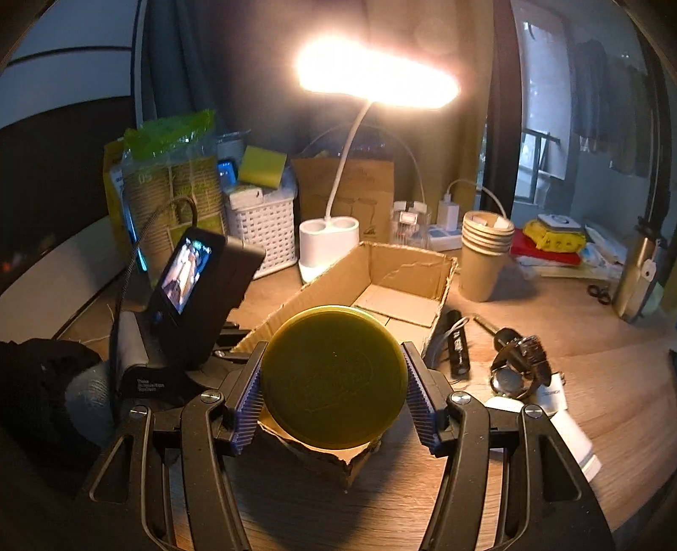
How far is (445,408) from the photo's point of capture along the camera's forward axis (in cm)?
7.0

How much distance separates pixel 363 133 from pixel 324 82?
0.902ft

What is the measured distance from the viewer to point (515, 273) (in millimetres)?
386

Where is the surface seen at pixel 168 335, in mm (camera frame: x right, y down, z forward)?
(-91, 32, 115)

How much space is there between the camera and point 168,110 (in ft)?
1.35

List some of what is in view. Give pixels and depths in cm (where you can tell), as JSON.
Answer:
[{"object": "yellow-green lid", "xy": [332, 378], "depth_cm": 9.2}, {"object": "black flashlight", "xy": [458, 344], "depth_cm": 24.4}, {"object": "wristwatch", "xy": [521, 365]}]

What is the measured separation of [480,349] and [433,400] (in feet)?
0.75

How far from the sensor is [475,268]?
0.31 m

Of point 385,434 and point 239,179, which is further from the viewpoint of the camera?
point 239,179

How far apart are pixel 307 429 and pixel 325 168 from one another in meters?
0.36

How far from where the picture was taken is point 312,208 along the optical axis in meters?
0.43

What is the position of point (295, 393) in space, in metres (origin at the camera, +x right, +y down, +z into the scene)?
(-0.016, 0.045, 0.092)

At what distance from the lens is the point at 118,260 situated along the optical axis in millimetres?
390

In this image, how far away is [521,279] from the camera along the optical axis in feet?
1.22

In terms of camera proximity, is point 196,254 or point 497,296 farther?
point 497,296

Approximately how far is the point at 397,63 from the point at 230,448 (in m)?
0.26

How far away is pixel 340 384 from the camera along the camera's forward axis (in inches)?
3.61

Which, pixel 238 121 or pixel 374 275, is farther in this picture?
pixel 238 121
